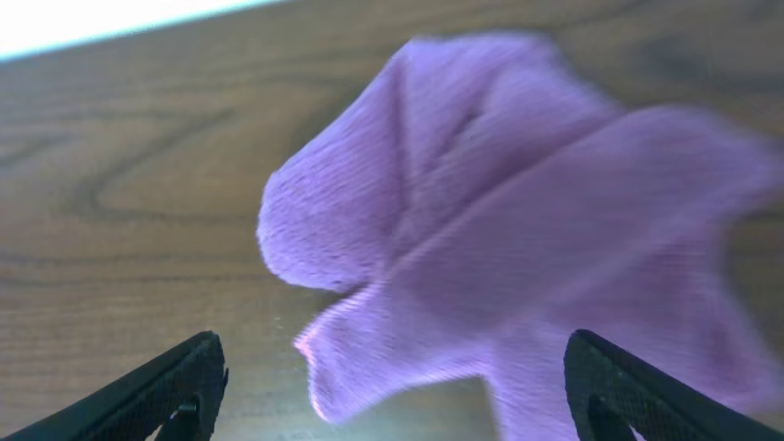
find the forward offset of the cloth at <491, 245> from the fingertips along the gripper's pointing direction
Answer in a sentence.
The cloth at <491, 245> is 7.0 cm ahead.

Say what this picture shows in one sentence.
A crumpled purple cloth lies on a dark brown wood-grain surface, with two dark gripper tips at the bottom of the view.

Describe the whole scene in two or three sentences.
A purple cloth lies loosely folded on a brown surface with visible wood grain. Two black gripper tips reach in from the bottom edge, one on the left and one on the right. A bright white area shows in the top left corner, and the right side of the picture is blurry.

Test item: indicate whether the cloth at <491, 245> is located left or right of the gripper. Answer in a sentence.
Pretty sure it's right.

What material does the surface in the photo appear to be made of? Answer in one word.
Wood

